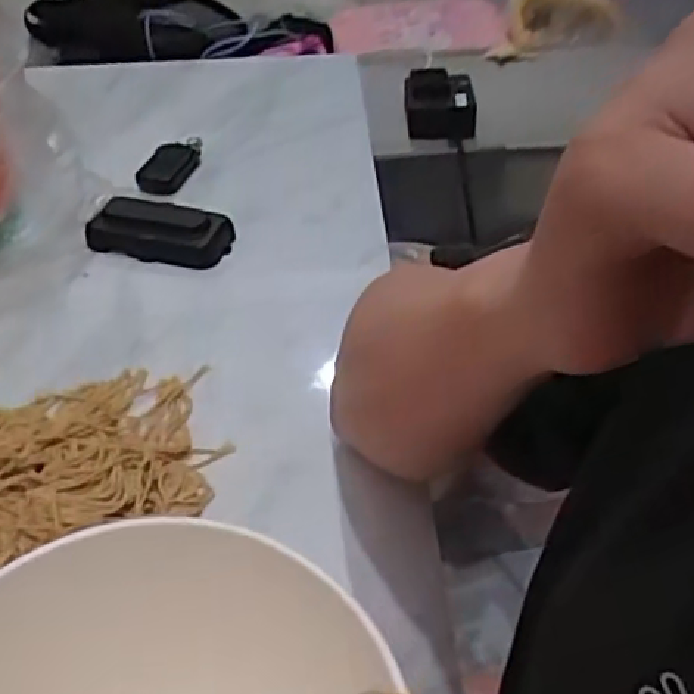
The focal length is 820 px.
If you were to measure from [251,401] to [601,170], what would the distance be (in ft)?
1.22

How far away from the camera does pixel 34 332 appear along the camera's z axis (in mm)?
585

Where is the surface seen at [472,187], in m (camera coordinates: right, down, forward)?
(0.131, -0.167, 0.860)

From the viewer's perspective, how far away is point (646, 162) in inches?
6.45

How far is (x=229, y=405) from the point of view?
0.51 metres

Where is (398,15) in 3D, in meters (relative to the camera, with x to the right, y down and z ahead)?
(0.073, -0.471, 1.167)

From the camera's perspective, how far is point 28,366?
567mm

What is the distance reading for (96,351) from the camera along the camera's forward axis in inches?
22.60

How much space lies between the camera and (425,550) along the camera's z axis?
430 mm

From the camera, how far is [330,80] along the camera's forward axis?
77.1 cm

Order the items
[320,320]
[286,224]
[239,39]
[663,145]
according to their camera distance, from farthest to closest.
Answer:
[239,39], [286,224], [320,320], [663,145]

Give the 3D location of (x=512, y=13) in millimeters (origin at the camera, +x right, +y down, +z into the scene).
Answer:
(254, -513, 1268)

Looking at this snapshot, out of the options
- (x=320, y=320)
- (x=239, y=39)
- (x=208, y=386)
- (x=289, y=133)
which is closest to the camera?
(x=208, y=386)

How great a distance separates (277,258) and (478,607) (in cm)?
63.6

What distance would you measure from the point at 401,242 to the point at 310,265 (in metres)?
0.29

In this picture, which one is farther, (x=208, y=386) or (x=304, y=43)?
(x=304, y=43)

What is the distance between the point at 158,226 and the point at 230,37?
50.1 cm

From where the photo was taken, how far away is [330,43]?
1.13 metres

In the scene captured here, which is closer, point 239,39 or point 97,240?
point 97,240

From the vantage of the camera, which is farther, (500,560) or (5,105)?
(500,560)

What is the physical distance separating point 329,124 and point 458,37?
1.912 ft

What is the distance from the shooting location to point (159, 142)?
27.82 inches

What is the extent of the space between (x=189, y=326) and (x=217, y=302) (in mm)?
32
